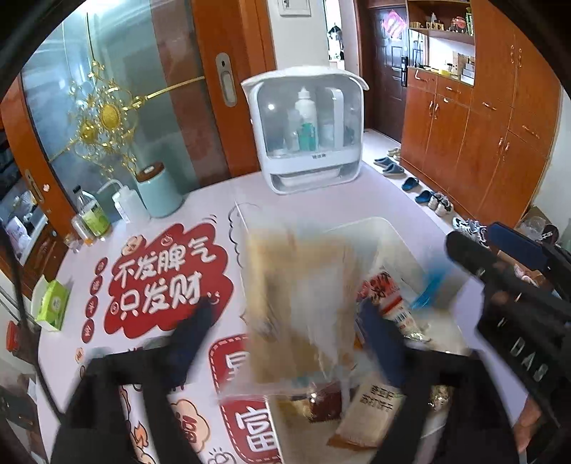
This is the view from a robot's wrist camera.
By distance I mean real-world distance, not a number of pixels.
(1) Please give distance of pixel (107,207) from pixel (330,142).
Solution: roughly 0.690 meters
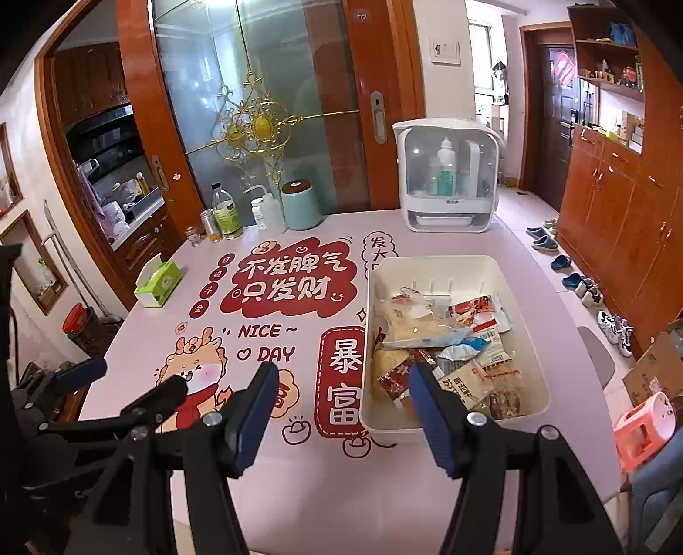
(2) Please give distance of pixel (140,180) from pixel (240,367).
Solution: roughly 1.799 meters
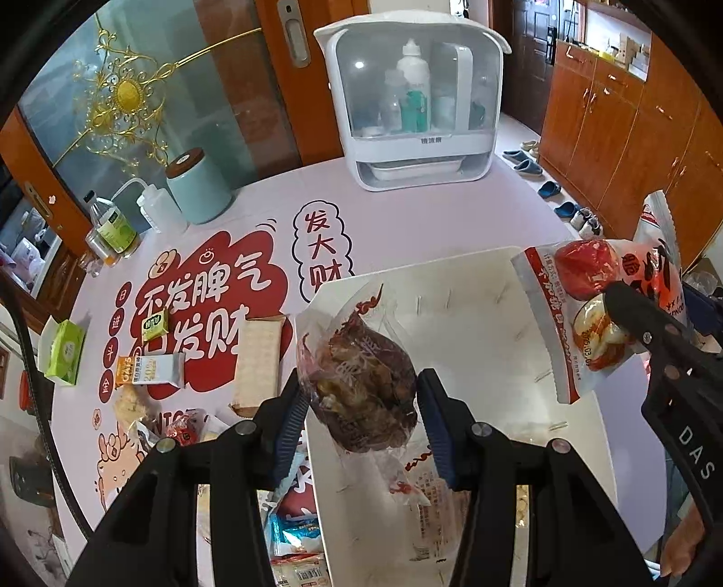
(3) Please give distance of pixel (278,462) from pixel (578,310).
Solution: roughly 0.142 meters
